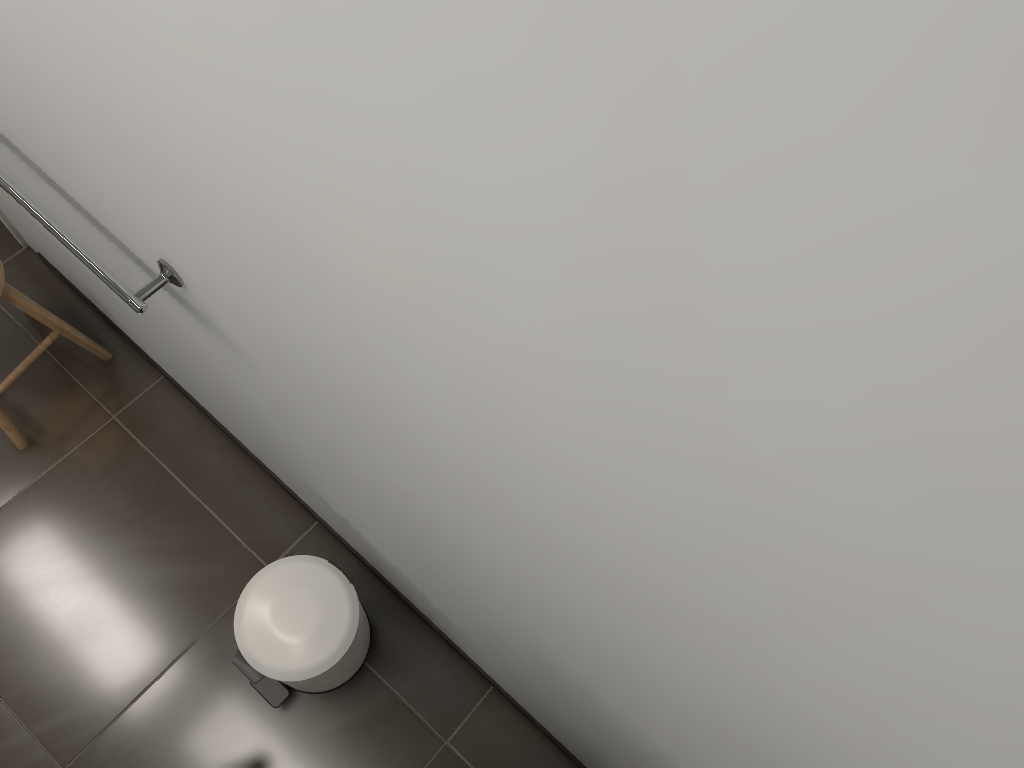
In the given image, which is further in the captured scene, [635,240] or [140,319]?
[140,319]

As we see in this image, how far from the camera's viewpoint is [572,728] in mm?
1579

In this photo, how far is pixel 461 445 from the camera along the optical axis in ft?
2.513

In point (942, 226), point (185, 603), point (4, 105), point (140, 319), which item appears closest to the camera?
point (942, 226)

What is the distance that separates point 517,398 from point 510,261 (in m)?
0.156

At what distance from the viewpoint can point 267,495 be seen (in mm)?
2115

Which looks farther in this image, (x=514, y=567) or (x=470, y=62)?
(x=514, y=567)

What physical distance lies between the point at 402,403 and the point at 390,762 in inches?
54.44

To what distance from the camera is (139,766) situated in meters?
1.834

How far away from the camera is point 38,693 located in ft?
6.163

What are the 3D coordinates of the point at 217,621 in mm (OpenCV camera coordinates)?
(-714, 576, 1976)

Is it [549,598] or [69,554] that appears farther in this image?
[69,554]

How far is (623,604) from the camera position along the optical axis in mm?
763

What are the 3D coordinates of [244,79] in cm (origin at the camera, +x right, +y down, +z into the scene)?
(-17.3, -19.7, 52.8)

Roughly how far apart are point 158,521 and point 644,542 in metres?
1.775

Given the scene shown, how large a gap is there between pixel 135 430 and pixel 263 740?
2.836 ft

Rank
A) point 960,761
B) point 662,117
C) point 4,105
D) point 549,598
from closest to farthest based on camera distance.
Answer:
point 662,117, point 960,761, point 549,598, point 4,105

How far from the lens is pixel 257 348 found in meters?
1.112

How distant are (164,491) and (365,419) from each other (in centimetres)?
136.5

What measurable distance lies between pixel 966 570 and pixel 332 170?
42.5cm

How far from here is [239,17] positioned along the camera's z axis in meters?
0.473

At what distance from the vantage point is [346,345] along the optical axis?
0.799 metres

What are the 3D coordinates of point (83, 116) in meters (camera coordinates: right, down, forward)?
(-0.464, -0.290, 0.883)
